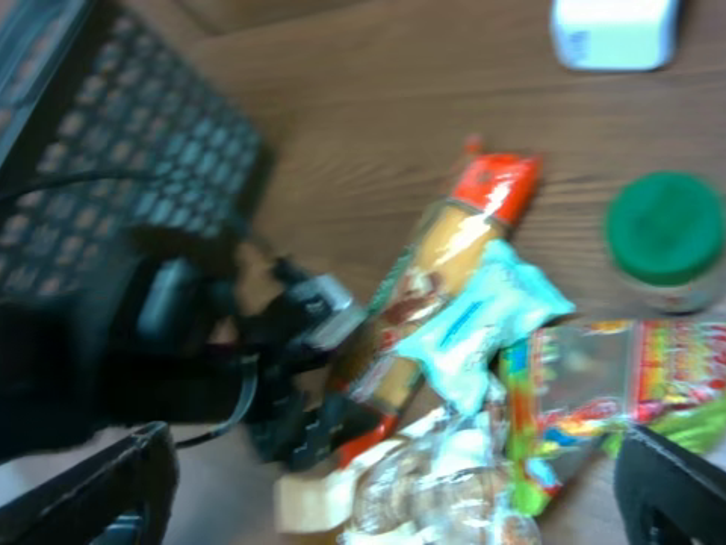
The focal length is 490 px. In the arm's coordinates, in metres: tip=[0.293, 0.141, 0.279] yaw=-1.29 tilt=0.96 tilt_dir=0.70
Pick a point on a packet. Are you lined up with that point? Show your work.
Packet: at (661, 373)
Going straight down, the gripper lands at: (618, 478)
Offset right in the image ≈ 0.041 m
Offset up in the image ≈ 0.053 m
Image right, in the arm's axes = (cos(yaw), sin(yaw)) = (cos(-1.29), sin(-1.29)) = (0.277, -0.961)
Image up, in the arm's axes = (-sin(yaw), cos(yaw)) = (0.961, 0.277)
Move = offset right · image right + offset up · image up = 0.041 · (0.277, -0.961) + 0.053 · (0.961, 0.277) = (0.062, -0.025) m
New position = tip + move = (0.293, 0.141) + (0.062, -0.025) = (0.355, 0.116) m
Length of the move = √(0.062² + (-0.025)²) = 0.067 m
Lined up (within 0.02 m)? 0.067 ≥ 0.02, so no
